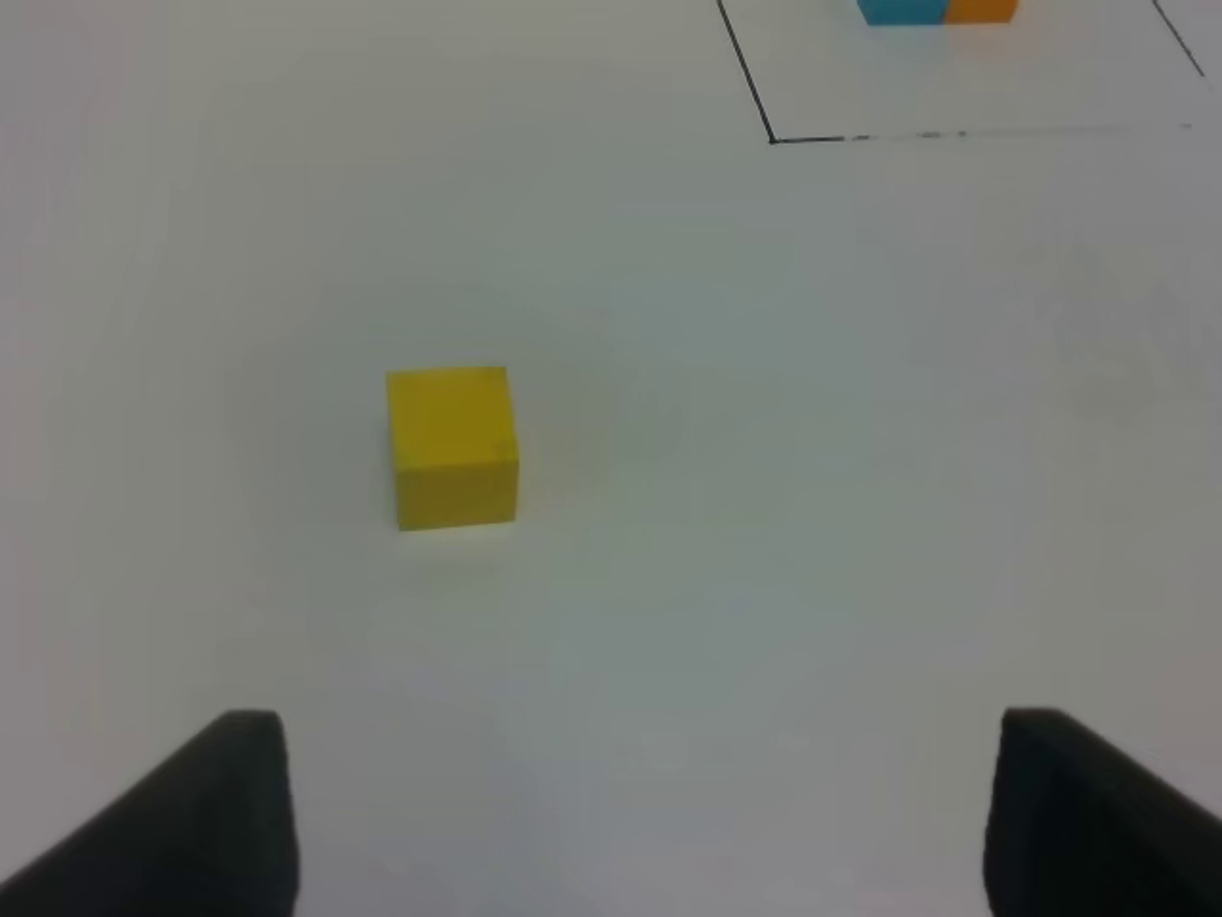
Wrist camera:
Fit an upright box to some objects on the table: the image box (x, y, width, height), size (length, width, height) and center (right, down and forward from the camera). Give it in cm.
- yellow block: [386, 367, 133, 164], [3.8, 3.8, 4.0], [-5.3, -0.1, 38.4] cm

